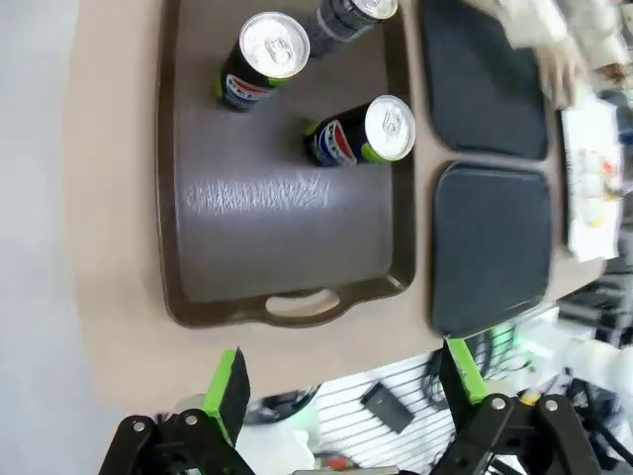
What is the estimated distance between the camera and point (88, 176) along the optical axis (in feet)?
0.93

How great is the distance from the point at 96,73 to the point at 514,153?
60.4 centimetres

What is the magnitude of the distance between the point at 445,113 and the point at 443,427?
733mm

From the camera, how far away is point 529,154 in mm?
551

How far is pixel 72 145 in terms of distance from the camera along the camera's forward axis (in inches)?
10.64

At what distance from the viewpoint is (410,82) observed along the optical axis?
0.39 meters

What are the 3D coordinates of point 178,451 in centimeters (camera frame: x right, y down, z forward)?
(-4.1, 6.2, 8.9)

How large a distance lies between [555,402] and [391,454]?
0.77 m

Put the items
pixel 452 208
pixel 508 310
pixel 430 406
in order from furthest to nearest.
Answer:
1. pixel 430 406
2. pixel 508 310
3. pixel 452 208

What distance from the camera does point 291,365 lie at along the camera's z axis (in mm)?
397

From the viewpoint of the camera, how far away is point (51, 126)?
257 mm

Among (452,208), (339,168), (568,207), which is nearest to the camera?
(339,168)

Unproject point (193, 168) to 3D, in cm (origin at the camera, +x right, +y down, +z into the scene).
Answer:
(-11.6, -7.0, 32.1)

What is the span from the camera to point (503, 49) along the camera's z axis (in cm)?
50.5

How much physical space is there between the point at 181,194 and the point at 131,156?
0.06 metres

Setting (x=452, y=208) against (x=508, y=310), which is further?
(x=508, y=310)

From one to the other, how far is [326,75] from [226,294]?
25.8 cm

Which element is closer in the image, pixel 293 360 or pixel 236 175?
pixel 236 175

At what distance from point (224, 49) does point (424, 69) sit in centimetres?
26.8

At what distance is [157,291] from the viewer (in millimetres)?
324

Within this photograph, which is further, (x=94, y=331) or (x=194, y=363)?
(x=194, y=363)

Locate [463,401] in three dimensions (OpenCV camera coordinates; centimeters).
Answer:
(4.6, 5.0, 9.9)

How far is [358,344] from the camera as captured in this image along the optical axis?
1.422 feet
